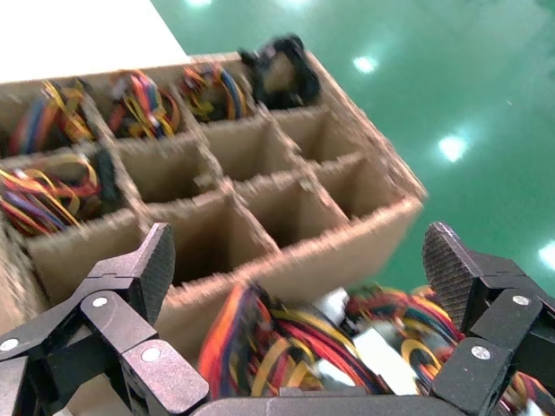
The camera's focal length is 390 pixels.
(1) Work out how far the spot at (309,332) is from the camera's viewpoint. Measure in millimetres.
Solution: roughly 318mm
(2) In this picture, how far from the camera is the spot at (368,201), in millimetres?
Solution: roughly 493mm
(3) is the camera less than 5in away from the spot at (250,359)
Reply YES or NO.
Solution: NO
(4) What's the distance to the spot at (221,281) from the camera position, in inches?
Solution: roughly 12.3in
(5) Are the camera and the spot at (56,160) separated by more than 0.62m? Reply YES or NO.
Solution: NO
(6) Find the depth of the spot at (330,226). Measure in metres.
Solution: roughly 0.415m
